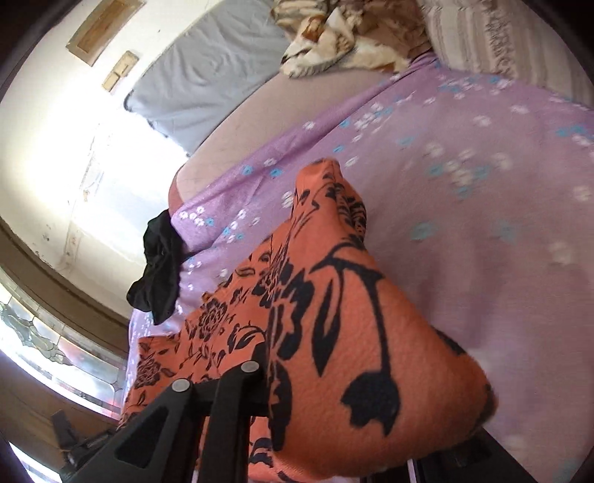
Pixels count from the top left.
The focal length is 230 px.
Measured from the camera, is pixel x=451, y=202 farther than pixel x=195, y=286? no
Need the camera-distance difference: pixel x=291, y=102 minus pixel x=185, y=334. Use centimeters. 9.1 cm
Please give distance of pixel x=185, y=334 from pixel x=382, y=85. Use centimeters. 64.0 cm
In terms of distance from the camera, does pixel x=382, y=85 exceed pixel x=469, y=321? yes
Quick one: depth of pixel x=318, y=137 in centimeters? 43.2 cm
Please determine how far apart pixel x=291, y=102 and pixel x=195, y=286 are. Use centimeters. 47.0 cm
